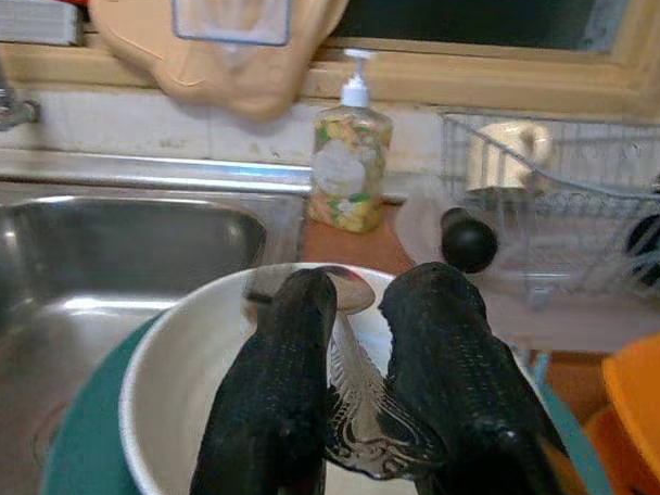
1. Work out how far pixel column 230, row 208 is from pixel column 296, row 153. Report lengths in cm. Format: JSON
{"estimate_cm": 12.4}
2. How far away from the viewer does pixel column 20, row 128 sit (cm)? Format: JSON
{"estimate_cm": 56.0}
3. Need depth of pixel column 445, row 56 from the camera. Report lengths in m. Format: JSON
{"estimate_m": 0.552}
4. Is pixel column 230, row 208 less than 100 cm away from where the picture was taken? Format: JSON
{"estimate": true}
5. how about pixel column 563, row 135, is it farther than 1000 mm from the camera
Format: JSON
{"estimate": false}
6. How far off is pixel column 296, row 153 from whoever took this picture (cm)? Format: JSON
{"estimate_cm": 56.3}
